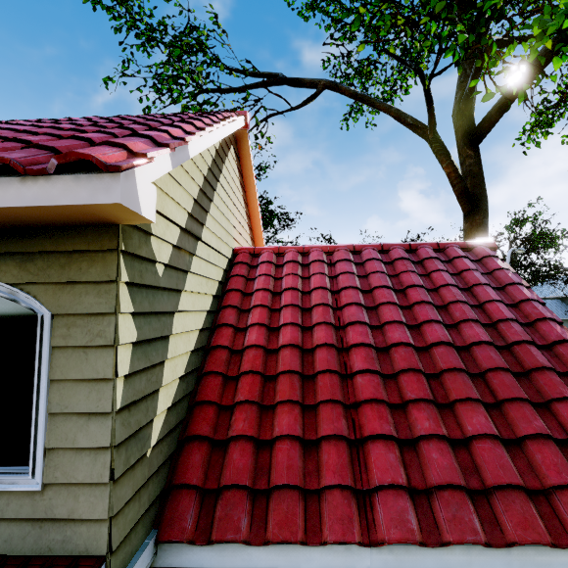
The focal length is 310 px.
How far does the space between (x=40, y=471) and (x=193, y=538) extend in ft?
4.67

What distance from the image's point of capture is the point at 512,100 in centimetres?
1100

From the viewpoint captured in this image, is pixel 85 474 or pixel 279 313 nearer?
pixel 85 474

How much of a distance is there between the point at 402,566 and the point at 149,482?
2.38 meters

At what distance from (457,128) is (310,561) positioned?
48.1 ft

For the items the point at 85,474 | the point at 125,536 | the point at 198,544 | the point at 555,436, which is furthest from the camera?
the point at 555,436

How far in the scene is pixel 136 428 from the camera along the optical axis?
8.94 feet

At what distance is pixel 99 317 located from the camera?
2500mm

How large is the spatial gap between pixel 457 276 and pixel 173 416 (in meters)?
5.05

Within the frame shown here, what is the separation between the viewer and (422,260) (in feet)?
19.5

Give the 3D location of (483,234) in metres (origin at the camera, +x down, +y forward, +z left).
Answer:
(-1.88, 11.59, -7.52)

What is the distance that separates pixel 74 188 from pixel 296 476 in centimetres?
314

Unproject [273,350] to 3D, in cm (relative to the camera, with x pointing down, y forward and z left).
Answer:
(94, 452, 14)

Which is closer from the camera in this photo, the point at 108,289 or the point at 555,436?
the point at 108,289

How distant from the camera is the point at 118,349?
2.50 meters

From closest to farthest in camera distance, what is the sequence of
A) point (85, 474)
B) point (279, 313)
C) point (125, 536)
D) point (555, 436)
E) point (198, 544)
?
point (85, 474) < point (125, 536) < point (198, 544) < point (555, 436) < point (279, 313)

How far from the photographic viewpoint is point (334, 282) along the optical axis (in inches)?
221

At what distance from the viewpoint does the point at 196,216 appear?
4.28 m

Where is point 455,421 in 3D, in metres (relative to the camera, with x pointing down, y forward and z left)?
(1.56, 3.55, -1.96)

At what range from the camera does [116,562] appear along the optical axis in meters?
2.43

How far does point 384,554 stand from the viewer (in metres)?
2.80

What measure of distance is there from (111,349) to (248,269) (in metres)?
3.72

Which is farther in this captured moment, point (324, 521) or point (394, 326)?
point (394, 326)
